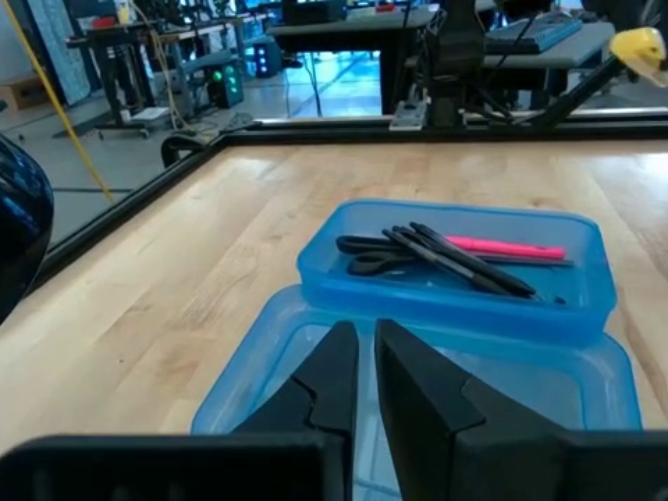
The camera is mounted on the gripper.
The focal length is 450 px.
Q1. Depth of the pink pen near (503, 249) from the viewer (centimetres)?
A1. 38.9 cm.

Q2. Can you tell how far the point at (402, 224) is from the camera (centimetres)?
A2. 42.3 cm.

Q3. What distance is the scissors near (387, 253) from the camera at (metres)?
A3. 0.391 m.

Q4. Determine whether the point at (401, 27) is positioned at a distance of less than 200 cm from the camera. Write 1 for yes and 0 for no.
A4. 1

